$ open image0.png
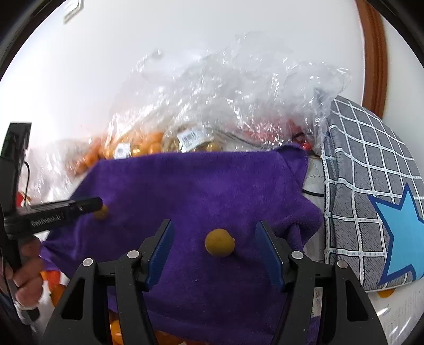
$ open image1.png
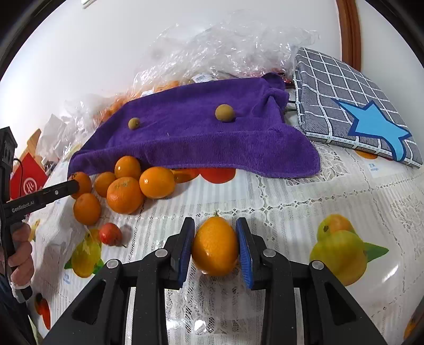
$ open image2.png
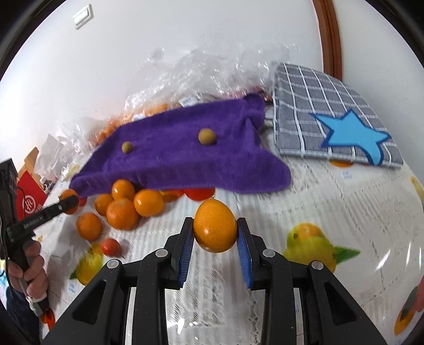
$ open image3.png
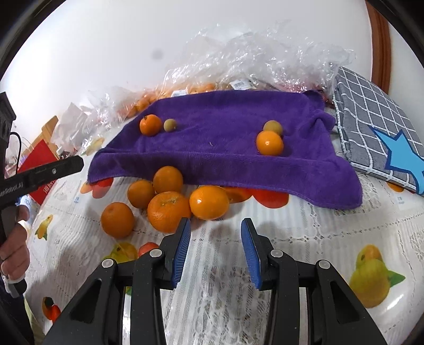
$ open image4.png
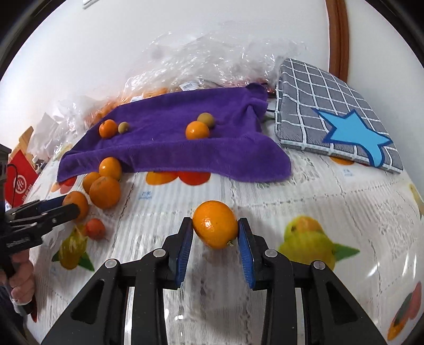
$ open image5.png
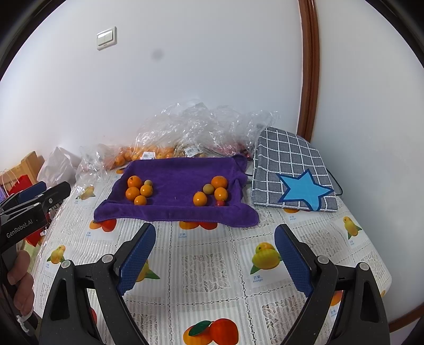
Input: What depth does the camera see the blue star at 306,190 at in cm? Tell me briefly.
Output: 37.8 cm.
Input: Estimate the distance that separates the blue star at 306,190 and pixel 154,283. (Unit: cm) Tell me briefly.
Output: That's roughly 40.3 cm.
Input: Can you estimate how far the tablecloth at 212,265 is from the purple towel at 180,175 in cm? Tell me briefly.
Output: Estimated: 28.7 cm.
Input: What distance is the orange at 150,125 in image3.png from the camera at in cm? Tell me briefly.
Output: The orange at 150,125 in image3.png sits about 26.2 cm away.
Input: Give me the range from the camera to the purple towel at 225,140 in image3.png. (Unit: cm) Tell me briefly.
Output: The purple towel at 225,140 in image3.png sits about 22.6 cm away.
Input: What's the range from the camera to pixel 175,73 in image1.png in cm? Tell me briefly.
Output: About 36.2 cm.
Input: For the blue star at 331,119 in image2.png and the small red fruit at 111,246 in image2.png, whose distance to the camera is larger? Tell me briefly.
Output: The blue star, I'd say.
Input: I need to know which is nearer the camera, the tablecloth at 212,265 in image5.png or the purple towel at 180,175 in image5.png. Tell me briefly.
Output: the tablecloth
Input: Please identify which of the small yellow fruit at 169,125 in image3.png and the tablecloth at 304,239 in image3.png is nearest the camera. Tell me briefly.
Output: The tablecloth.
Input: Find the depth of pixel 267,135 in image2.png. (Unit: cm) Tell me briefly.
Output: I'd say 25.5 cm.
